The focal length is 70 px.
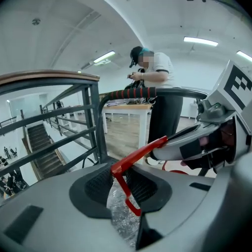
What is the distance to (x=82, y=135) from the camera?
1.568 feet

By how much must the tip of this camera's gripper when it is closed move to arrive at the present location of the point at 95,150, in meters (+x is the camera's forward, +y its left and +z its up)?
(0.501, 0.262, -0.165)

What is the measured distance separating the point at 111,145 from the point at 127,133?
0.609m

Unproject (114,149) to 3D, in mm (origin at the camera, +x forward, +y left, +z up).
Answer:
(1301, 195, -415)

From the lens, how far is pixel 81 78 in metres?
0.380

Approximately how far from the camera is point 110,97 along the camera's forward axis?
0.305 m

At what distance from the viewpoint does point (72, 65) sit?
3.147 m

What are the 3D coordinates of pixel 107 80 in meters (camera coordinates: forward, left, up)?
(4.431, 1.178, 3.097)

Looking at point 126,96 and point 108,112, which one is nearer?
point 126,96

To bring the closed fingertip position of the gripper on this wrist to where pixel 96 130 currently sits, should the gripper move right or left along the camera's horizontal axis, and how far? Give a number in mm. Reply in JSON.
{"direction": "left", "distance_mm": 145}

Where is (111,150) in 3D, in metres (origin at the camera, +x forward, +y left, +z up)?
(1.260, 0.251, -0.432)

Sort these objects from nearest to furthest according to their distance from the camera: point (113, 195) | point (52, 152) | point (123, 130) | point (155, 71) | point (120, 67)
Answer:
point (113, 195), point (155, 71), point (123, 130), point (52, 152), point (120, 67)

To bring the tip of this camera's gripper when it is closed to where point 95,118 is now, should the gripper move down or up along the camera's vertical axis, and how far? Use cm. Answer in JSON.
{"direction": "up", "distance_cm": 11.7}

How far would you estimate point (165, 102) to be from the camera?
0.664 m

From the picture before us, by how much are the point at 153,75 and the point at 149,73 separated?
4.3cm

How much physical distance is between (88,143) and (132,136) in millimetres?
1064

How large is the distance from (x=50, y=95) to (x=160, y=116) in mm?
6483

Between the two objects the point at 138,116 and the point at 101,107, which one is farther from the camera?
the point at 138,116

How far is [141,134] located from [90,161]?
738 millimetres

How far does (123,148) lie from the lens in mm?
1310

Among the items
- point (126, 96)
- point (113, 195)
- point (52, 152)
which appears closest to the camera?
point (126, 96)

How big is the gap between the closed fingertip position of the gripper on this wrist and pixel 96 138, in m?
0.292

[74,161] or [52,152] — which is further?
[52,152]

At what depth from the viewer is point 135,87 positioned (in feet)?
2.973

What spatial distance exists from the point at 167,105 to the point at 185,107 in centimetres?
362.3

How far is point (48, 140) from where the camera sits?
2.972 metres

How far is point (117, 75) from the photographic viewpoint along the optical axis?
405.4 centimetres
